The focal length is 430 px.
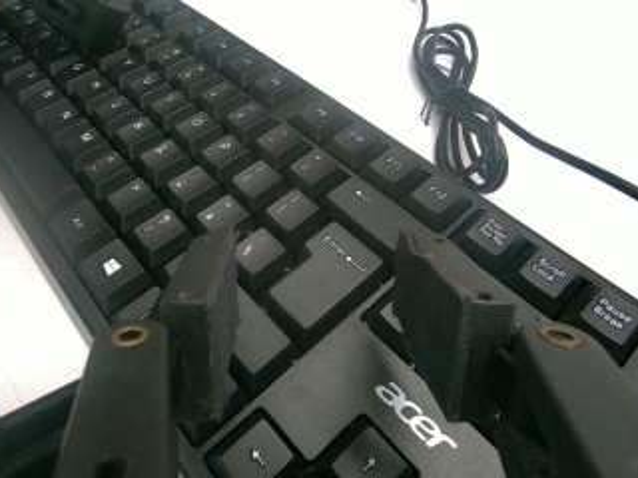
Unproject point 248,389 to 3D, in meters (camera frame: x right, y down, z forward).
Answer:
(-0.019, 0.041, 0.117)

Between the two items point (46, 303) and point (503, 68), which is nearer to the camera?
point (46, 303)

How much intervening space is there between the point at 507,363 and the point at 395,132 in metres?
0.15

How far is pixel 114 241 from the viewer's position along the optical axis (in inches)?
5.38

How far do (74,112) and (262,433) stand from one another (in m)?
0.15

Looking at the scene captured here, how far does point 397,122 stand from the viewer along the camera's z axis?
0.21 meters

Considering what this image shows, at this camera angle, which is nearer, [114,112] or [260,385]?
[260,385]

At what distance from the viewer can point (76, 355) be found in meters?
0.13

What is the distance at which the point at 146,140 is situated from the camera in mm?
163

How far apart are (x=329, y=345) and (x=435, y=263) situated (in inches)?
1.98

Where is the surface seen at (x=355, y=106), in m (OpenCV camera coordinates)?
(0.018, -0.065, 0.214)

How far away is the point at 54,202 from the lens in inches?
5.77

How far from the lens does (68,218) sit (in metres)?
0.14

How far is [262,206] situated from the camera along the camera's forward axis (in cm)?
15.0

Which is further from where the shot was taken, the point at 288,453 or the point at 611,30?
the point at 611,30

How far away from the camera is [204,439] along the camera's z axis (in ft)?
0.35

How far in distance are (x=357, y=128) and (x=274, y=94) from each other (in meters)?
0.04
